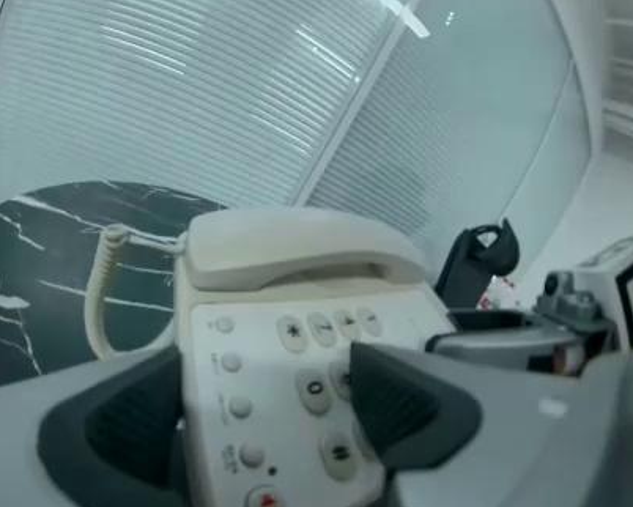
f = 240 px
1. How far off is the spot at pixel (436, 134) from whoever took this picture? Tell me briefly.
85.7cm or so.
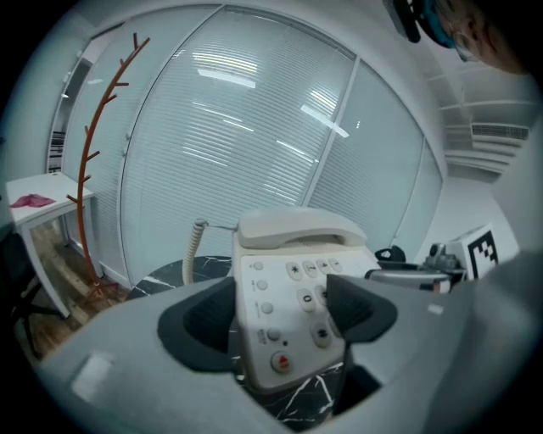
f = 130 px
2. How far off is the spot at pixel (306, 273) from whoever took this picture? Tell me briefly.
10.3cm or so.
